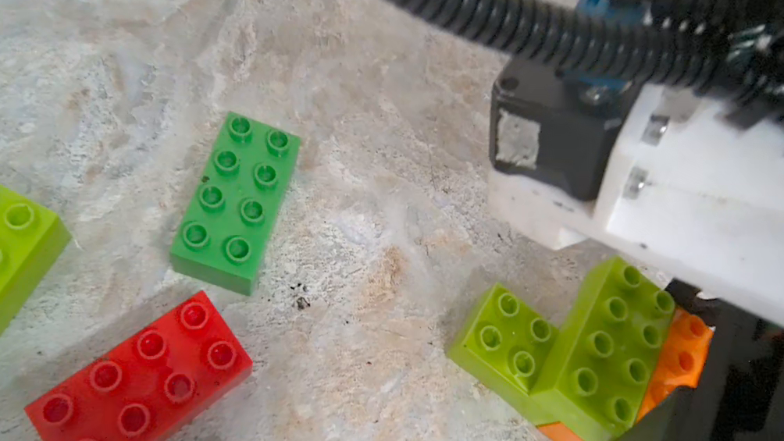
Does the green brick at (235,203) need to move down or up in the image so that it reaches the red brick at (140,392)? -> Down.
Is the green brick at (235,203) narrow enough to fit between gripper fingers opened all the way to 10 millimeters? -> No.
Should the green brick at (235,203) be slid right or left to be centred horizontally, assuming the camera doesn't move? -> Right.
